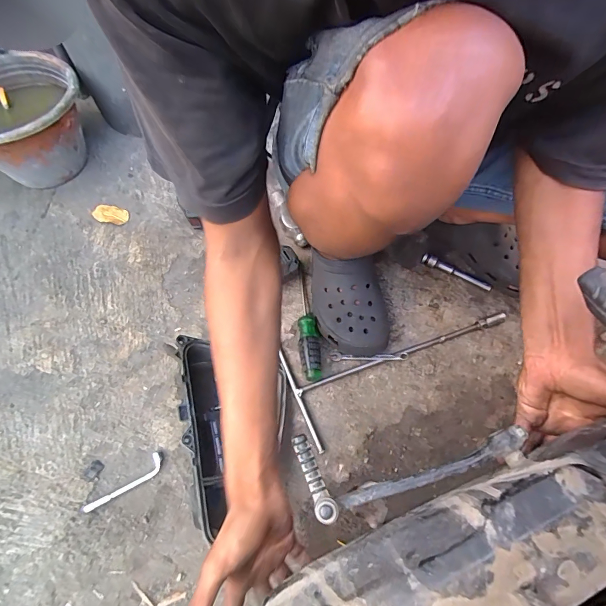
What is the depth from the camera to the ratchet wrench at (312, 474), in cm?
30.2
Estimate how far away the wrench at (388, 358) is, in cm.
59.5
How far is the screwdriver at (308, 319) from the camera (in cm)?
62.3
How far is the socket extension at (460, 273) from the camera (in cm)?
65.3
